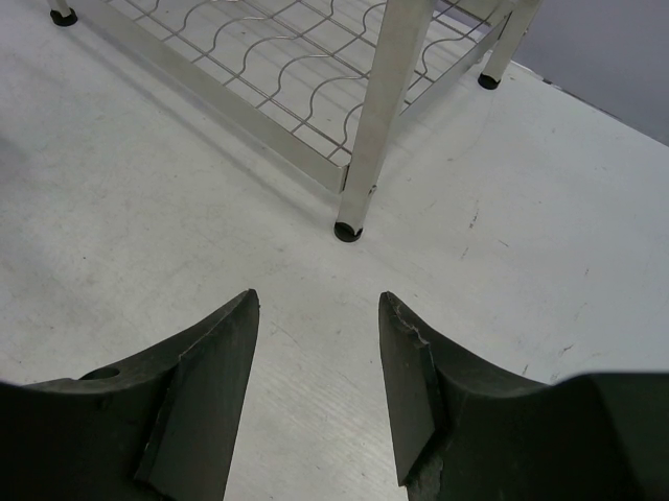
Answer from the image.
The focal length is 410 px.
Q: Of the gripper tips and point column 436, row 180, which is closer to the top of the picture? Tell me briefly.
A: Point column 436, row 180 is nearer the top of the picture than the gripper tips.
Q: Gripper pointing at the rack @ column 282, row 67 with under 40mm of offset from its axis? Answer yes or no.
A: No.
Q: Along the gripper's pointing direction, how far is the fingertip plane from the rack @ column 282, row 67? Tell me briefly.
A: 342mm in the pointing direction.
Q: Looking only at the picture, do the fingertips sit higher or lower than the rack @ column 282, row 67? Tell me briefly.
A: The fingertips are lower in the picture.
